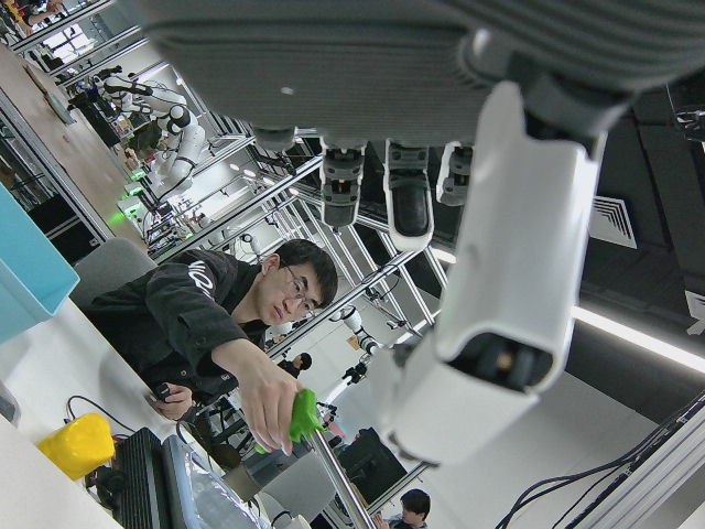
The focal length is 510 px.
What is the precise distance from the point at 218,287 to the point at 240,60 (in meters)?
1.199

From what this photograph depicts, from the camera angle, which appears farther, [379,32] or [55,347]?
[55,347]

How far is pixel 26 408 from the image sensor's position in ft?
2.185

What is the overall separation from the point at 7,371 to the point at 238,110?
74.5 cm

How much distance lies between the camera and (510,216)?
8.5cm

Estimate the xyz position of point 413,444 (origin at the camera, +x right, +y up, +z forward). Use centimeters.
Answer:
(1.2, -3.8, 10.5)

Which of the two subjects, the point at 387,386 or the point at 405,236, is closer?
the point at 387,386

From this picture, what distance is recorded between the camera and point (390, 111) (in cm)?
10.6

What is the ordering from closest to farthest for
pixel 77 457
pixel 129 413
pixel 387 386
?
1. pixel 387 386
2. pixel 77 457
3. pixel 129 413

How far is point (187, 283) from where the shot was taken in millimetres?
1024

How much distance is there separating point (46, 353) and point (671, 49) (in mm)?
946

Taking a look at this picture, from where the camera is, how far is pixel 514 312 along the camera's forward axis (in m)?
0.083

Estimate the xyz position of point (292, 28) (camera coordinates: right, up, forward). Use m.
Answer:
(-0.010, 0.038, 0.082)

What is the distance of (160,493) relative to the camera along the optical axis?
2.292 feet

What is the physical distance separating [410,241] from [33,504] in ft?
1.293

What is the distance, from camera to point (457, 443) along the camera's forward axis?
0.103m

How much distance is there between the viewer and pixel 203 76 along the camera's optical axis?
0.314 feet

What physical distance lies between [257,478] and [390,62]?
114.9 cm

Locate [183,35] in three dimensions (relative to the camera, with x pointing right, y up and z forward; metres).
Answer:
(-0.028, 0.038, 0.084)

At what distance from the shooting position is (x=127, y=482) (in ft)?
2.356

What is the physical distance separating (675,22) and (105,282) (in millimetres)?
1442

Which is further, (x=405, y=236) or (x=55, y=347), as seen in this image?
(x=55, y=347)

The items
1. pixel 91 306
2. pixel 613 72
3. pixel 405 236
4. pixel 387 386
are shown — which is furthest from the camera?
pixel 91 306
